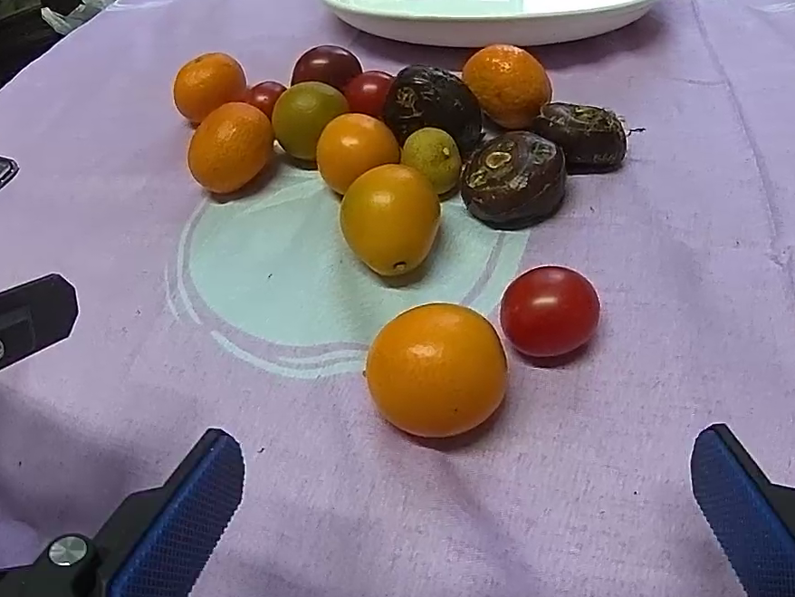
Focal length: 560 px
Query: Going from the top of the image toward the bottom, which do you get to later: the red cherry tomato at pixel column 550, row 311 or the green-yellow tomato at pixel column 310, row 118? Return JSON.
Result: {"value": "the red cherry tomato"}
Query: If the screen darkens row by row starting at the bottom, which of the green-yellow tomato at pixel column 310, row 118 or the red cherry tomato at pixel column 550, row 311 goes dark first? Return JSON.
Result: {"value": "the red cherry tomato"}
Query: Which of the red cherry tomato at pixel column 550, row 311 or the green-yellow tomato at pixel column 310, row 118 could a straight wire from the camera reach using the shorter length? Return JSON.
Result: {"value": "the red cherry tomato"}
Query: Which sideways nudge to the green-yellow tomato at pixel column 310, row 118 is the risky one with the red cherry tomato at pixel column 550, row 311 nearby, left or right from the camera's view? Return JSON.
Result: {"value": "right"}
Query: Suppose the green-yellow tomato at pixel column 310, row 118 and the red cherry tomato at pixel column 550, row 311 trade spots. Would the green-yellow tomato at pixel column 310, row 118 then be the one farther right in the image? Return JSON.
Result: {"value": "yes"}
